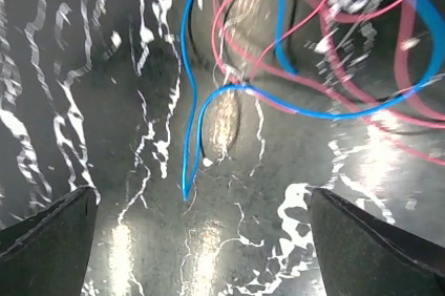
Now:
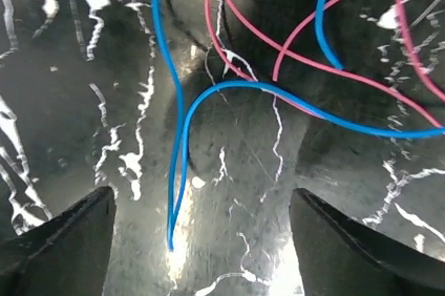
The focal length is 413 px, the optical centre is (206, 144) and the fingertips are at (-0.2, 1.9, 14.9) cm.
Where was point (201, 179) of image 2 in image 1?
[209, 159]
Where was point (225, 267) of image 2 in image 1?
[226, 233]
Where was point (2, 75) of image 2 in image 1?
[78, 86]
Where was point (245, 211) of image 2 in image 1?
[240, 184]
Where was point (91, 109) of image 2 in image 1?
[137, 109]
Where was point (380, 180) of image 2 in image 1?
[328, 156]
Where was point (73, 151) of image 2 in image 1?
[121, 141]
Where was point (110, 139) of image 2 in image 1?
[148, 130]
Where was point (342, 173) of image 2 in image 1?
[303, 151]
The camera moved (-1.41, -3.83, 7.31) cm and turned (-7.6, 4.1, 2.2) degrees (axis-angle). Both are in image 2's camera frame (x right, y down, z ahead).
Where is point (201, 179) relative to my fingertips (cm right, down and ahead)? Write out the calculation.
Match in image 1: (209, 159)
Lens distortion: small
Without the rotation = (209, 159) rotated by (7.6, -4.1, -2.2) degrees = (179, 104)
Shift in y = 104 - 179 = -75 px
Pixels from centre = 104 - 144 = -40 px
Depth = (focal length * move down - pixels from centre * move ahead) / shift = (413 * (-3.83) - (-40) * 7.31) / (-75) = (-1581.79 - (-292.4)) / (-75) = -1289.39 / (-75) = 17.2 cm
Right of the camera = (x - centre x) * depth / focal length = (201 - 206) * 17.2 / 413 = -0.2 cm
Down from the camera = (y - centre y) * depth / focal length = (179 - 144) * 17.2 / 413 = 1.5 cm
Offset = (right, down, depth) - fingertips = (-0.2, 1.5, 17.2) - (-0.2, 1.9, 14.9) = (0.0, -0.4, 2.3) cm
Between the fingers? no
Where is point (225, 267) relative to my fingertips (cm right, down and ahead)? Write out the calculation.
Match in image 1: (226, 233)
Lens distortion: small
Without the rotation = (226, 233) rotated by (7.6, -4.1, -2.2) degrees = (199, 177)
Shift in y = 177 - 267 = -90 px
Pixels from centre = 177 - 144 = 33 px
Depth = (focal length * move down - pixels from centre * move ahead) / shift = (413 * (-3.83) - 33 * 7.31) / (-90) = (-1581.79 - 241.23) / (-90) = -1823.02 / (-90) = 20.3 cm
Right of the camera = (x - centre x) * depth / focal length = (225 - 206) * 20.3 / 413 = 0.9 cm
Down from the camera = (y - centre y) * depth / focal length = (267 - 144) * 20.3 / 413 = 6.0 cm
Offset = (right, down, depth) - fingertips = (0.9, 6.0, 20.3) - (-0.2, 1.9, 14.9) = (1.1, 4.1, 5.4) cm
Between the fingers? no
